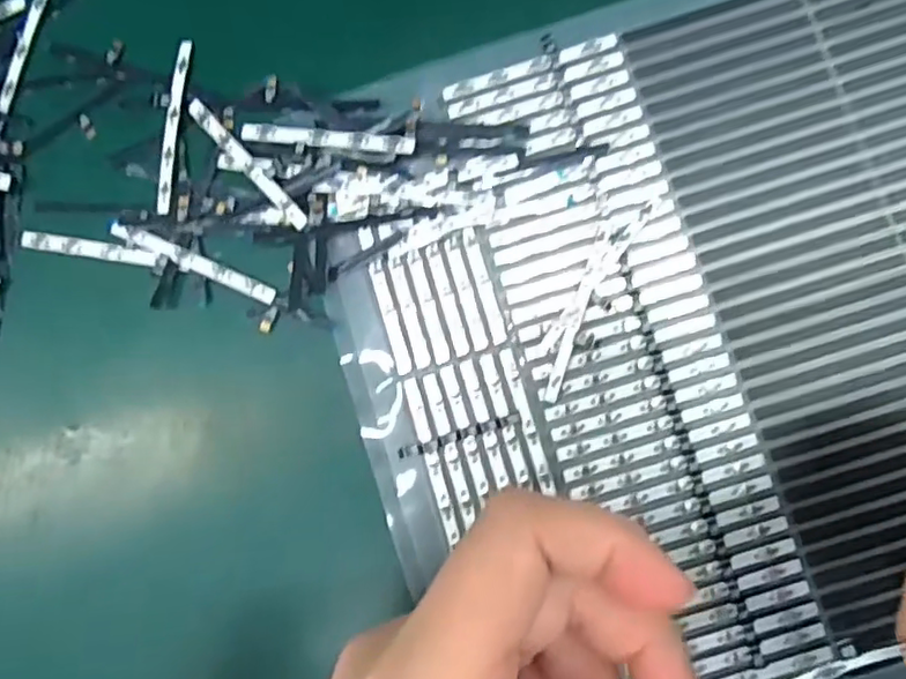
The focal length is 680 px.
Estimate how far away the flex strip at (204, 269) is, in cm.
22.2
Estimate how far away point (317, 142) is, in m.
0.218
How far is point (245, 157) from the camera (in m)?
0.221
